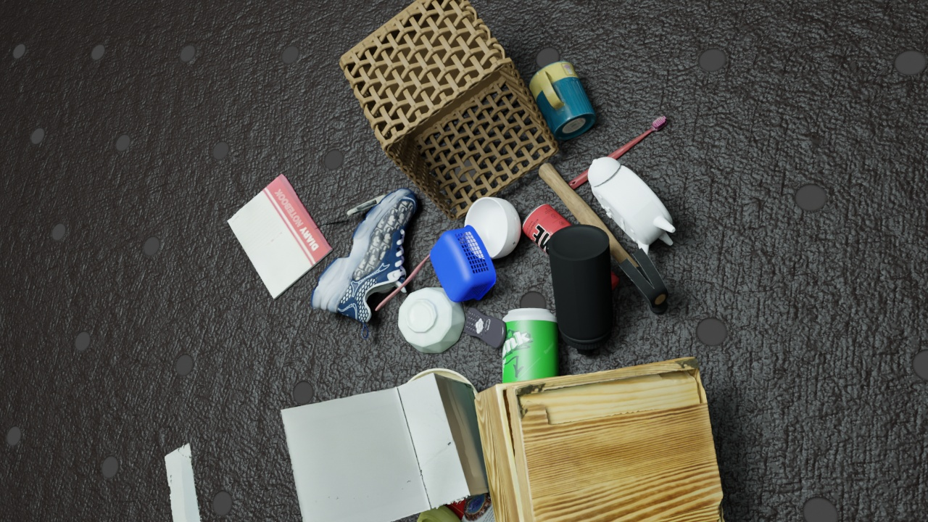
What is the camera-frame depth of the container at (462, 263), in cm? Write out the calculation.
Opposite edges: (446, 231), (480, 300)
True span across the view ≈ 12.7 cm
Apparent span = √((480 − 446)² + (300 − 231)²) = 77 px
Focal length ≈ 670 px
Depth = focal length × true span / apparent span = 670 × 12.7 / 77 = 110.5 cm
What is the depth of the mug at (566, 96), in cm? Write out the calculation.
Opposite edges: (546, 65), (581, 134)
True span across the view ≈ 12.9 cm
Apparent span = √((581 − 546)² + (134 − 65)²) = 77 px
Depth = focal length × true span / apparent span = 670 × 12.9 / 77 = 112.2 cm
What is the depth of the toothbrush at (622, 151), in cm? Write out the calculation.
Opposite edges: (570, 187), (666, 118)
True span across the view ≈ 19.7 cm
Apparent span = √((666 − 570)² + (187 − 118)²) = 118 px
Depth = focal length × true span / apparent span = 670 × 19.7 / 118 = 111.9 cm
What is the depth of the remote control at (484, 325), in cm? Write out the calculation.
Opposite edges: (465, 317), (505, 337)
True span across the view ≈ 7.3 cm
Apparent span = √((505 − 465)² + (337 − 317)²) = 45 px
Depth = focal length × true span / apparent span = 670 × 7.3 / 45 = 108.7 cm
